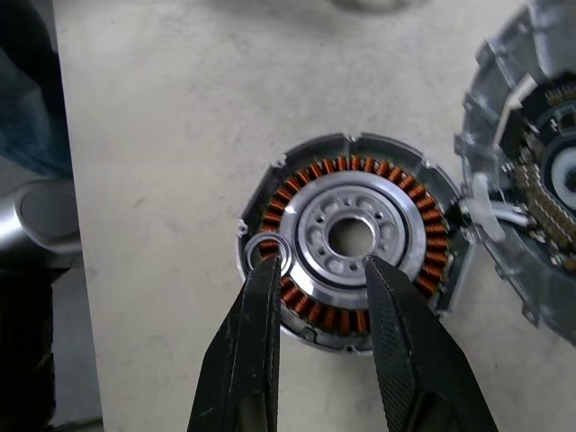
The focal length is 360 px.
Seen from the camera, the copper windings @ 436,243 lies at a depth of 130 mm.
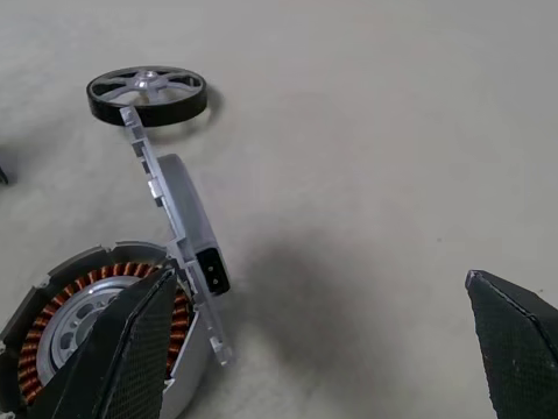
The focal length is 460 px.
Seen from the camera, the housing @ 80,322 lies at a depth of 155 mm.
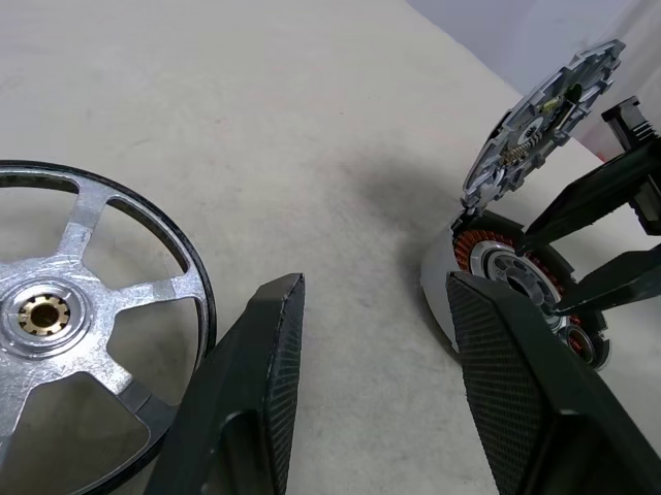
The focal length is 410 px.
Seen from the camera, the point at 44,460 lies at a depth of 98 mm.
